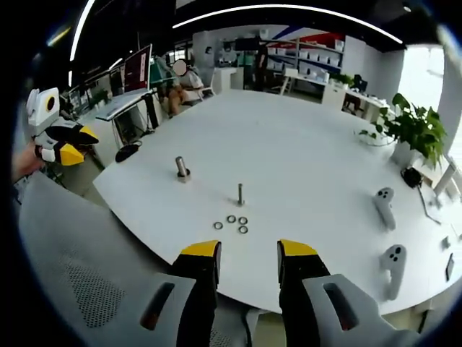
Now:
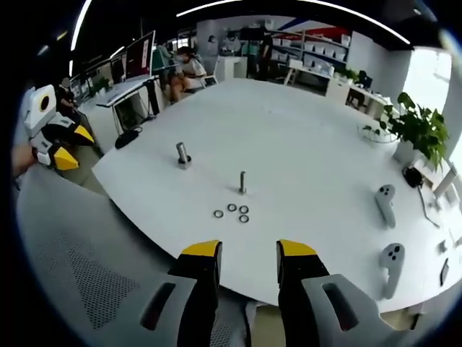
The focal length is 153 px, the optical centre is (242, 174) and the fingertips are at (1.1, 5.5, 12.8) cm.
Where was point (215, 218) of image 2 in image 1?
[214, 230]
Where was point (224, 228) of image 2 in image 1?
[223, 239]
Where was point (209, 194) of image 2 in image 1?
[208, 207]
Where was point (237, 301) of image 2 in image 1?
[238, 309]
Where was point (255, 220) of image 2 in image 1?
[254, 230]
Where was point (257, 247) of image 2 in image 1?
[256, 256]
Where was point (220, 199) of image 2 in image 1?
[219, 211]
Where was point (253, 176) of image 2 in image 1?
[250, 188]
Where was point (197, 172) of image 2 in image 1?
[196, 185]
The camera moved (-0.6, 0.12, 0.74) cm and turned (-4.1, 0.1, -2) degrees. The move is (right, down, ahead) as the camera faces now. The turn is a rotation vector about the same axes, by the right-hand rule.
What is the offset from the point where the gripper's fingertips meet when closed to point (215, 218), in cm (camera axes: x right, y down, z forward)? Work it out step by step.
Match in image 1: (214, 230)
Lens distortion: small
Corrected for the turn = (214, 230) rotated by (4.1, -0.1, 2) degrees = (213, 217)
Disparity in x = 213 − 215 = -2 px, too small to triangulate
Depth by eye ≈ 27.3 cm
Right of the camera ≈ -5.1 cm
Down from the camera ≈ 8.3 cm
Offset = (right, down, depth) − fingertips = (-5.1, 8.3, 27.3) − (1.1, 5.5, 12.8) = (-6.2, 2.8, 14.5) cm
Is that point where the fingertips would close? no
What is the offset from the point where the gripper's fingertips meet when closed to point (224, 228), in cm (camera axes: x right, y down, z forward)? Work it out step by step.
Match in image 1: (223, 239)
Lens distortion: small
Corrected for the turn = (223, 239) rotated by (4.1, -0.1, 2) degrees = (221, 226)
Disparity in x = 221 − 224 = -3 px, too small to triangulate
Depth by eye ≈ 26.1 cm
Right of the camera ≈ -3.3 cm
Down from the camera ≈ 9.8 cm
Offset = (right, down, depth) − fingertips = (-3.3, 9.8, 26.1) − (1.1, 5.5, 12.8) = (-4.4, 4.3, 13.3) cm
Is that point where the fingertips would close? no
